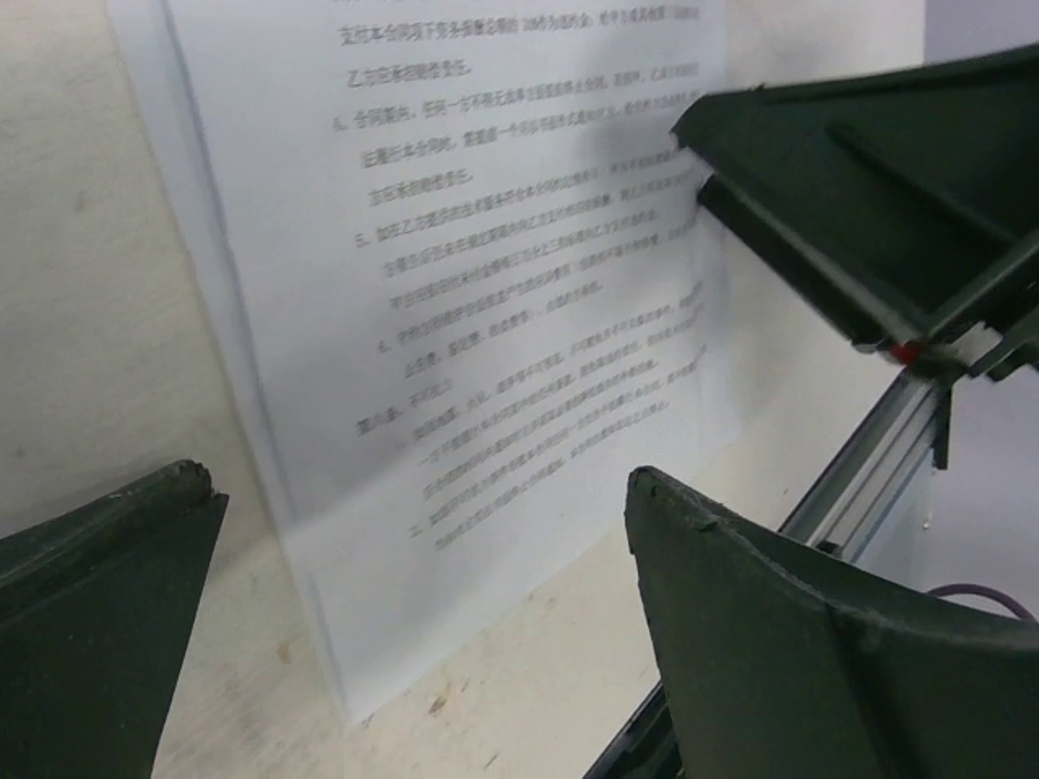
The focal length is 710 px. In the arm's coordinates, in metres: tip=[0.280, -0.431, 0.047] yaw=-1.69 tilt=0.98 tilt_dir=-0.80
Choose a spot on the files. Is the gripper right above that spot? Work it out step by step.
Files: at (486, 244)
Where the gripper would land: (334, 450)
Gap right in the picture ≈ 0.049 m
Gap up in the picture ≈ 0.051 m
Picture right, in the arm's axes = (cos(yaw), sin(yaw)) = (cos(-1.69), sin(-1.69)) = (-0.119, -0.993)
Picture up, in the arm's axes = (-sin(yaw), cos(yaw)) = (0.993, -0.119)
Move = gap right × picture right + gap up × picture up = 0.049 × (-0.119, -0.993) + 0.051 × (0.993, -0.119) = (0.045, -0.055) m
New position = tip + move = (0.280, -0.431) + (0.045, -0.055) = (0.325, -0.486) m
Length of the move = √(0.045² + (-0.055)²) = 0.071 m
Lined up (within 0.02 m)? 0.071 ≥ 0.02, so no
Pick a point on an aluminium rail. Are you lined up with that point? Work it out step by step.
Aluminium rail: at (875, 455)
Where the gripper would land: (334, 450)
Gap right in the picture ≈ 0.420 m
Gap up in the picture ≈ -0.074 m
Picture right, in the arm's axes = (cos(yaw), sin(yaw)) = (cos(-1.69), sin(-1.69)) = (-0.119, -0.993)
Picture up, in the arm's axes = (-sin(yaw), cos(yaw)) = (0.993, -0.119)
Move = gap right × picture right + gap up × picture up = 0.420 × (-0.119, -0.993) + (-0.074) × (0.993, -0.119) = (-0.123, -0.408) m
New position = tip + move = (0.280, -0.431) + (-0.123, -0.408) = (0.157, -0.839) m
Length of the move = √((-0.123)² + (-0.408)²) = 0.426 m
Lined up (within 0.02 m)? 0.426 ≥ 0.02, so no
